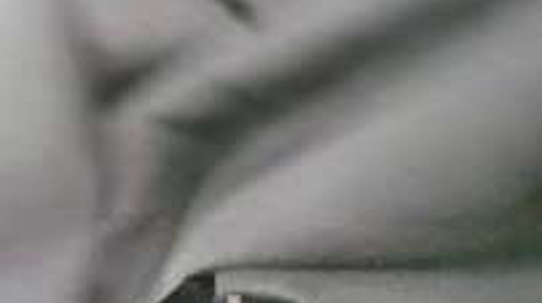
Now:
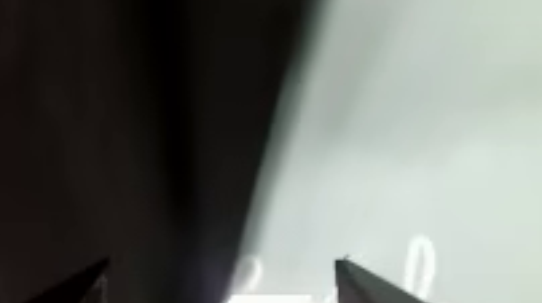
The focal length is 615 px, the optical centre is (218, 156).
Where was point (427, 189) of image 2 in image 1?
out of view
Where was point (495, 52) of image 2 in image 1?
out of view
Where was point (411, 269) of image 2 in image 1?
out of view
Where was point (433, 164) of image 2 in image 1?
out of view
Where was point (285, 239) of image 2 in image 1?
out of view
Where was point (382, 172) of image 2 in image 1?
out of view
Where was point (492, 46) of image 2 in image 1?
out of view
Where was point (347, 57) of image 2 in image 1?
out of view
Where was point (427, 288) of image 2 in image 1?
out of view
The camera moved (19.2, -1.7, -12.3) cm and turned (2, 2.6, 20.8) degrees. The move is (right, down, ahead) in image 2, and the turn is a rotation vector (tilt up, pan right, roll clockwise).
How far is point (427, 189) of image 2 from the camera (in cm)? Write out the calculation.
Match in image 1: out of view, so can't triangulate
Depth by eye ~ 18.8 cm
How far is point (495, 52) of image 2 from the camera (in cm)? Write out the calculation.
Match in image 1: out of view, so can't triangulate
Depth by eye ~ 16.1 cm
